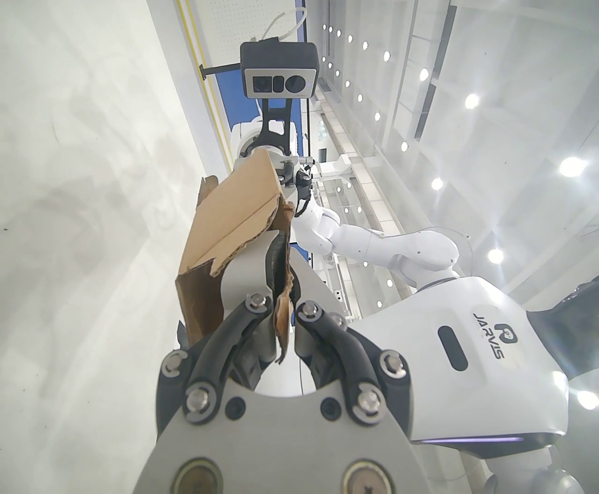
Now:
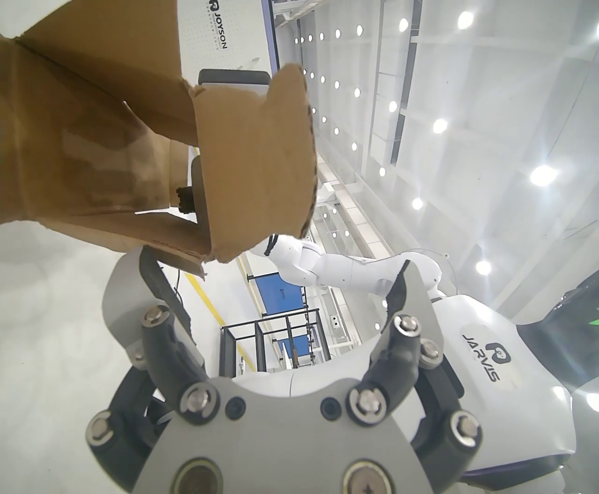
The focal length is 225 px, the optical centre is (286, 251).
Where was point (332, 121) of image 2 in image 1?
[355, 87]
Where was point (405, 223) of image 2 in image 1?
[420, 204]
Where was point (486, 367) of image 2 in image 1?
[493, 345]
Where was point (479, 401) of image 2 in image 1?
[482, 374]
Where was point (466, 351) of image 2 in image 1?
[475, 328]
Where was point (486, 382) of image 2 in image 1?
[491, 359]
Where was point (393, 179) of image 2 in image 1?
[415, 156]
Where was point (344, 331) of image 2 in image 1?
[346, 306]
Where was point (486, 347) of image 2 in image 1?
[495, 327]
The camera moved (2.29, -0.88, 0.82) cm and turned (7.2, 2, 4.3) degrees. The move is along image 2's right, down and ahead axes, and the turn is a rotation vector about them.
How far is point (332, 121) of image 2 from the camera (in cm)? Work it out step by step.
Same point in image 1: (355, 87)
Lens distortion: small
With the camera's turn undone = (355, 87) rotated by (-7.2, -2, -4.3) degrees = (331, 124)
Parallax in y = 124 − 121 = 3 px, too small to triangulate
Depth by eye ≈ 670.0 cm
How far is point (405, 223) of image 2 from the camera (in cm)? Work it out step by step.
Same point in image 1: (420, 204)
Lens distortion: small
With the camera's turn undone = (420, 204) rotated by (-7.2, -2, -4.3) degrees = (404, 224)
Parallax in x = 404 − 405 = -1 px, too small to triangulate
Depth by eye ≈ 522.1 cm
